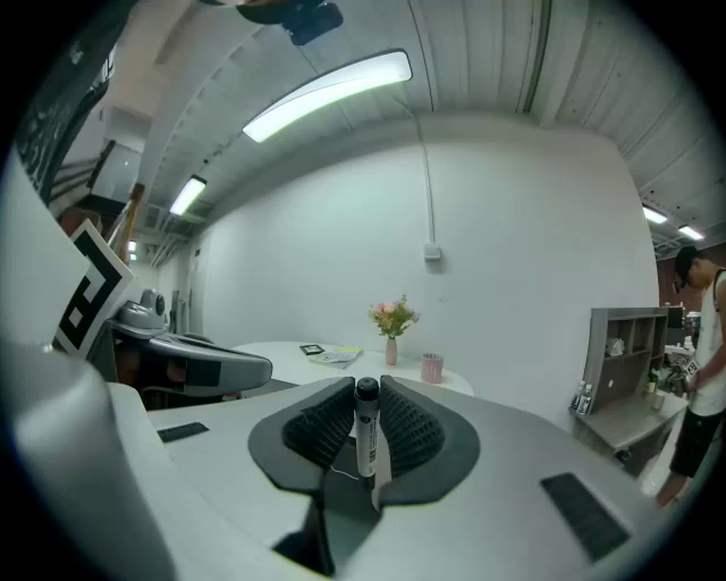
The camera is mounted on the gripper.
What is the distance between the camera and pixel [397, 168] (centimetres)?
Answer:
107.1
Depth of pixel [343, 261] from the viewer (centimetres)?
Answer:
116.9
Q: distance between pixel [348, 380] and pixel [427, 267] (centimetres)?
Answer:
95.0
